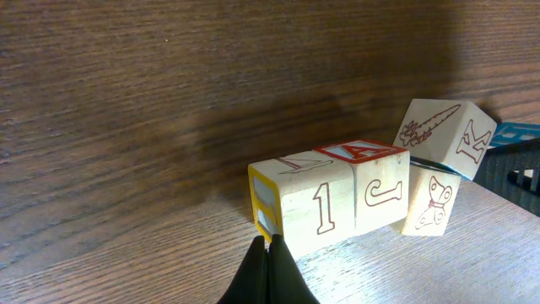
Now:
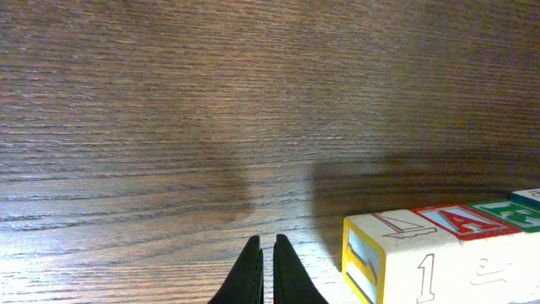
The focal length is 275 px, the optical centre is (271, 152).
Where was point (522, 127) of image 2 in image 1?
[383, 37]
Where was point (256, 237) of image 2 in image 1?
on the gripper
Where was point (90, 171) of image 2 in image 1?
out of view
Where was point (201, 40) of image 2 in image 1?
out of view
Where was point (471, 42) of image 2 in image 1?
out of view
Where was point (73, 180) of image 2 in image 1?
out of view
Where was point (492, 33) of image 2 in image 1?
out of view
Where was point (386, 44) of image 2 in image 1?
out of view
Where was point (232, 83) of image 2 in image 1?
[12, 44]
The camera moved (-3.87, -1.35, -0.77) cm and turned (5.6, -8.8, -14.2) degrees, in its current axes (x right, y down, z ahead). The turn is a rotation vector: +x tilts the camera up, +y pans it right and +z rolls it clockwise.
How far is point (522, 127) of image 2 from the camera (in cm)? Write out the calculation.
In image 1: (383, 37)
Lens distortion: small
With the camera's turn undone = (383, 37) rotated by (-5.6, 8.8, 14.2) degrees = (455, 96)
Shift in x = 455 − 522 = -67 px
Pixels from centre = 455 − 271 = 184 px
Depth = (focal length × move right − pixels from centre × move ahead) / shift = (275 × (-3.87) − 184 × (-0.77)) / (-67) = (-1064.25 − (-141.68)) / (-67) = -922.57 / (-67) = 13.8 cm
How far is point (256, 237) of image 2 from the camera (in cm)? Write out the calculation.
In image 1: it moves with the camera, so can't triangulate
Estimated depth ≈ 9.0 cm
